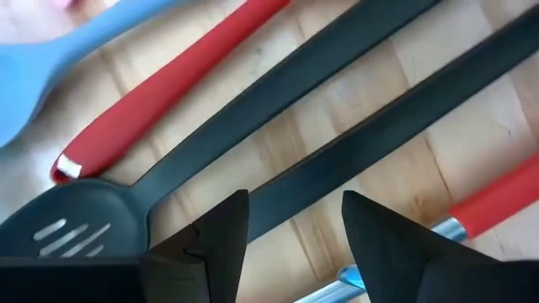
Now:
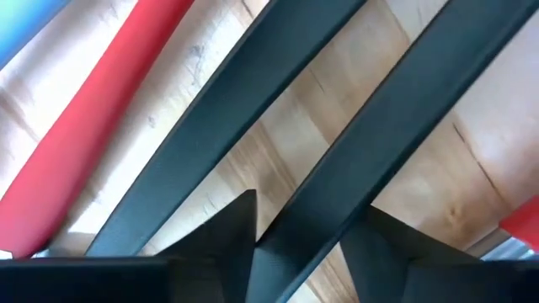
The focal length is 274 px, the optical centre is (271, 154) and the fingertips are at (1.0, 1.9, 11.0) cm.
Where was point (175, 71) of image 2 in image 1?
[241, 62]
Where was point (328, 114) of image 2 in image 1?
[340, 113]
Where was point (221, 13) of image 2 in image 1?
[283, 30]
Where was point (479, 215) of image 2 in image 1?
[434, 206]
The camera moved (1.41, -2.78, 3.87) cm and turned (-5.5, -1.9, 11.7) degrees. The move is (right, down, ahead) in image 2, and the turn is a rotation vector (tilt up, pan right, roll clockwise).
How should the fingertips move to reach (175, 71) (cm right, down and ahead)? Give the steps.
Same point in image 1: (241, 62)
Lens distortion: small
Without the rotation = (241, 62) rotated by (5.5, 1.9, -11.7) degrees = (228, 40)
Disparity in x = 228 - 175 = 53 px
Pixels from centre = 228 - 271 = -43 px
Depth = (focal length × move right - pixels from centre × move ahead) / disparity = (274 × 1.41 - (-43) × 3.87) / 53 = (386.34 - (-166.41)) / 53 = 552.75 / 53 = 10.4 cm
Right of the camera = (x - centre x) × depth / focal length = (175 - 271) × 10.4 / 274 = -3.6 cm
Down from the camera = (y - centre y) × depth / focal length = (71 - 154) × 10.4 / 274 = -3.2 cm
Offset = (right, down, depth) - fingertips = (-3.6, -3.2, 10.4) - (1.0, 1.9, 11.0) = (-4.6, -5.1, -0.6) cm
Between the fingers? no
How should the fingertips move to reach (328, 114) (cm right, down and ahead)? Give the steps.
Same point in image 1: (340, 113)
Lens distortion: small
Without the rotation = (340, 113) rotated by (5.5, 1.9, -11.7) degrees = (338, 71)
Disparity in y = 71 - 114 = -43 px
Pixels from centre = 71 - 154 = -83 px
Depth = (focal length × move down - pixels from centre × move ahead) / disparity = (274 × (-2.78) - (-83) × 3.87) / (-43) = (-761.72 - (-321.21)) / (-43) = -440.51 / (-43) = 10.2 cm
Right of the camera = (x - centre x) × depth / focal length = (328 - 271) × 10.2 / 274 = 2.1 cm
Down from the camera = (y - centre y) × depth / focal length = (114 - 154) × 10.2 / 274 = -1.5 cm
Offset = (right, down, depth) - fingertips = (2.1, -1.5, 10.2) - (1.0, 1.9, 11.0) = (1.1, -3.4, -0.8) cm
Between the fingers? no
